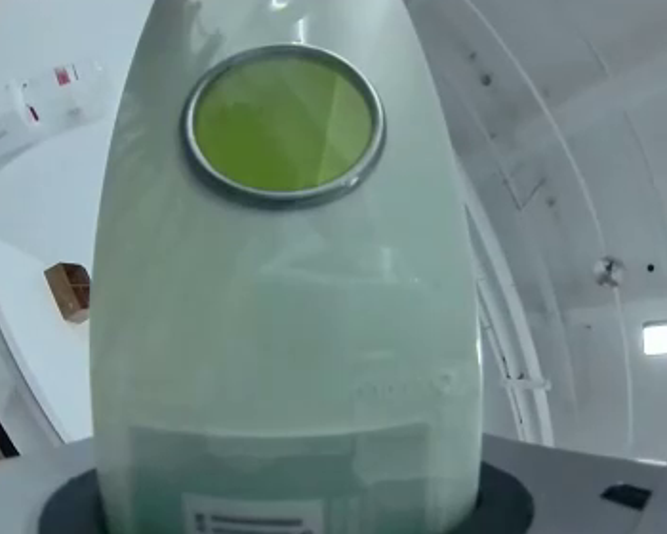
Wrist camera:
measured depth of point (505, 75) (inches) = 65.7
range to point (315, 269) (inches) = 2.9
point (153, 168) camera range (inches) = 2.9
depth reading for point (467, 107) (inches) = 75.0
